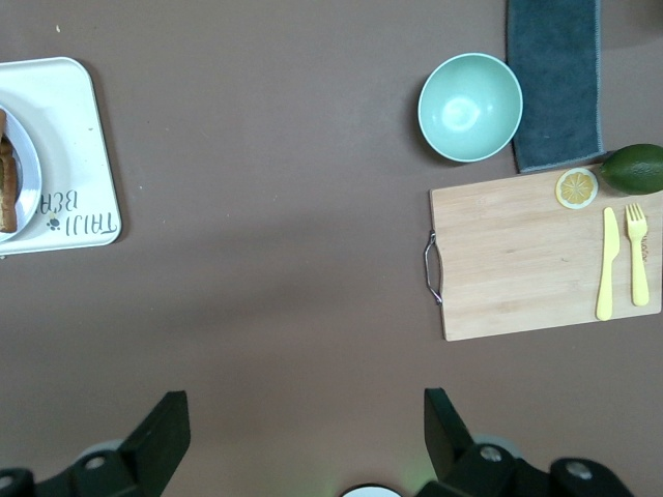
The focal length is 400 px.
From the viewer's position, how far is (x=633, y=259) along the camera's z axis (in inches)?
23.01

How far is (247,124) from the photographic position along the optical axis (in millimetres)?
568

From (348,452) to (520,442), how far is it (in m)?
0.288

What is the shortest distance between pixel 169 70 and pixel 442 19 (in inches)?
15.02

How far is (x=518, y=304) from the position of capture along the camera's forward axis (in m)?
0.606

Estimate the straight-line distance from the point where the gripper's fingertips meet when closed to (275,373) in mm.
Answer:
511

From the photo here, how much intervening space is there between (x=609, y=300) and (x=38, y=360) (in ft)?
2.979

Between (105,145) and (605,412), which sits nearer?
(105,145)

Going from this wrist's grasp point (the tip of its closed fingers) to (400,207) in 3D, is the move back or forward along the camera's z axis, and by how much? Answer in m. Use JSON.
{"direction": "forward", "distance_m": 0.425}

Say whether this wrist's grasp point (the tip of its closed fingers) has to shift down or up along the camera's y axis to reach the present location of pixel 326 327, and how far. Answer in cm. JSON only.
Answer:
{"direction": "down", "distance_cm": 6.2}

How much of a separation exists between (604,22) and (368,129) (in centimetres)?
34.3

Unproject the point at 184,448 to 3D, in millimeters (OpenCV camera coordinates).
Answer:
(-53, 72, 143)

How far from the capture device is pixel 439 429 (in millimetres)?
125

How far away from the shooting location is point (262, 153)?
0.576 metres

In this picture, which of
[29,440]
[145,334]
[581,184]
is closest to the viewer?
[581,184]

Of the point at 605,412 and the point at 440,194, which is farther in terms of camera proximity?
the point at 605,412

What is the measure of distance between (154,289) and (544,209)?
1.957 ft

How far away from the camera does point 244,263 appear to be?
61.1cm

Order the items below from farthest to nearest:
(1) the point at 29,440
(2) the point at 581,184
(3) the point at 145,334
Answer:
1. (1) the point at 29,440
2. (3) the point at 145,334
3. (2) the point at 581,184

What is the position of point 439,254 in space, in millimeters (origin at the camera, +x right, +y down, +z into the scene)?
(156, 6, 592)

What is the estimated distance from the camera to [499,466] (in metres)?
0.099

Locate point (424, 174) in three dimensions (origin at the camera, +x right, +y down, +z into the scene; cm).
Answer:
(13.1, -10.9, 57.9)

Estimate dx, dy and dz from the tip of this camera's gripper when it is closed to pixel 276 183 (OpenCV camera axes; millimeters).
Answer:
(-73, -156, 421)

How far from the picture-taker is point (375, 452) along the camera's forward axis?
2.212 feet

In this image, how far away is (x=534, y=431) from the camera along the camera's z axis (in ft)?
2.161

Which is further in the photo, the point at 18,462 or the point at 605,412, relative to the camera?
the point at 18,462

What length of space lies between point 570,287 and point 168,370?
2.111 ft
